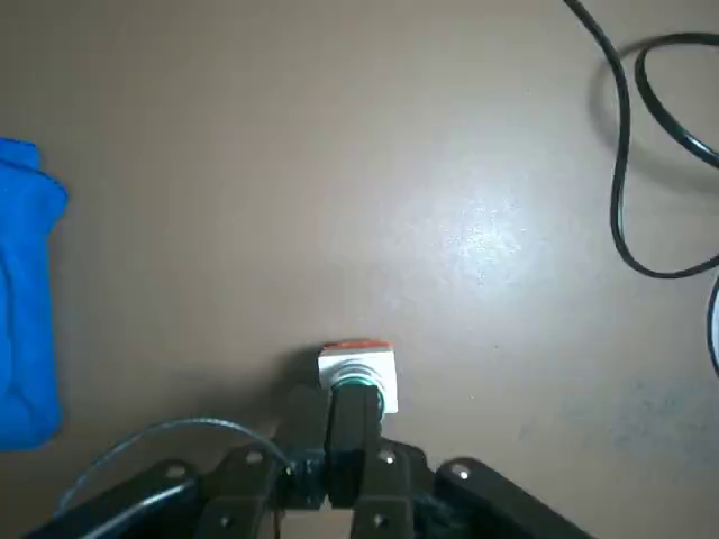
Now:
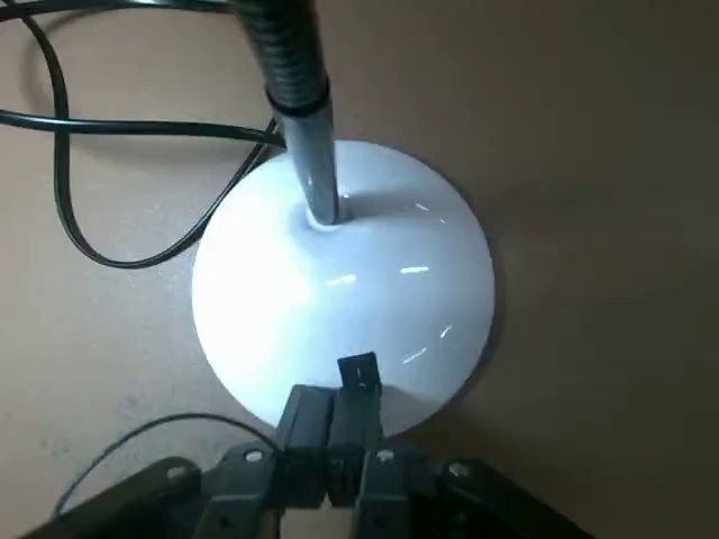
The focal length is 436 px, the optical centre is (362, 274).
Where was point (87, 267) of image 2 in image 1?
[625, 273]
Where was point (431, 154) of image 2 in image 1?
out of view
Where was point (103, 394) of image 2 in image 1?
[623, 379]
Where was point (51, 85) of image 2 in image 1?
[615, 104]
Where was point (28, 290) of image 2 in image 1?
[574, 285]
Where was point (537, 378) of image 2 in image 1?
out of view
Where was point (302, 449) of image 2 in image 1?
on the gripper
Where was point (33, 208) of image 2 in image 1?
[587, 216]
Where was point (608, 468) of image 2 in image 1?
out of view
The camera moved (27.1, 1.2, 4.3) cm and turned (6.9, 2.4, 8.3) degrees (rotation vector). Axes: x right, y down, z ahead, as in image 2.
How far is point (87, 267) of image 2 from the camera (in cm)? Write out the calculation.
Same point in image 1: (625, 273)
Lens distortion: small
With the camera's turn undone = (625, 273) rotated by (-6.9, -2.4, -8.3) degrees = (602, 289)
Shift in x = 602 - 87 = 515 px
Pixels from centre = 602 - 362 = 240 px
Depth = (focal length · move right - pixels from centre · move ahead) / shift = (436 · 27.1 - 240 · 4.3) / 515 = (11815.6 - 1032) / 515 = 10783.6 / 515 = 20.9 cm
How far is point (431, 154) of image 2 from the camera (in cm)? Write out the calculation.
Same point in image 1: out of view, so can't triangulate
Depth ≈ 21.3 cm
